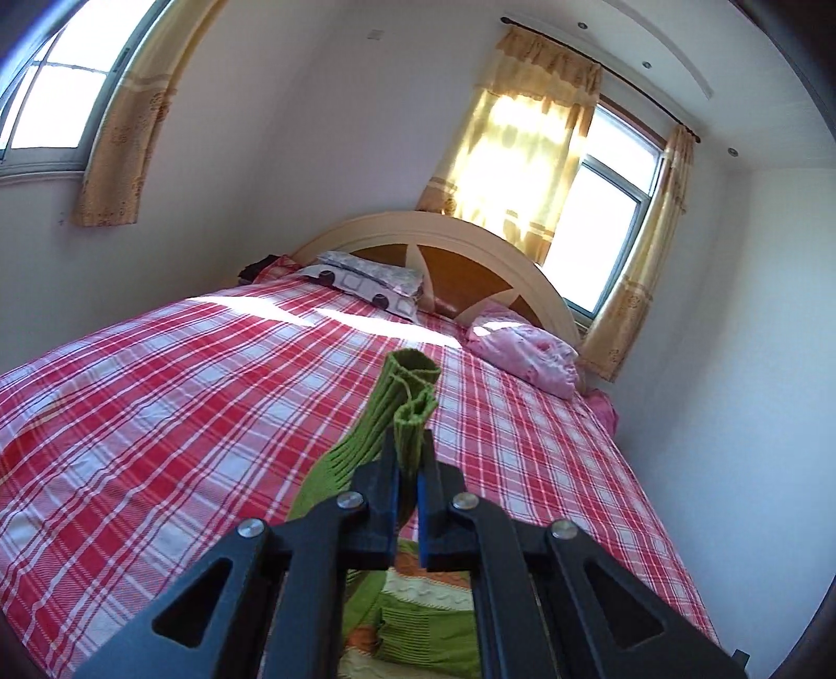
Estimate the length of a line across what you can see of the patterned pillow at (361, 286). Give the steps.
Physical span ≈ 54.4 cm
Endpoints: (311, 265), (416, 311)
Apparent span = √((416 - 311)² + (311 - 265)²) = 115 px
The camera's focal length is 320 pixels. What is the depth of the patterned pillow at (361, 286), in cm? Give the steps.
Depth = focal length · physical span / apparent span = 320 · 54.4 / 115 = 151.4 cm
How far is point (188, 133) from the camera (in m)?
0.968
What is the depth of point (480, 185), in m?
1.558
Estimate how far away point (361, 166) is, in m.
1.622
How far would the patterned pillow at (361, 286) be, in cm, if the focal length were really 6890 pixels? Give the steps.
Depth = focal length · physical span / apparent span = 6890 · 54.4 / 115 = 3259.3 cm
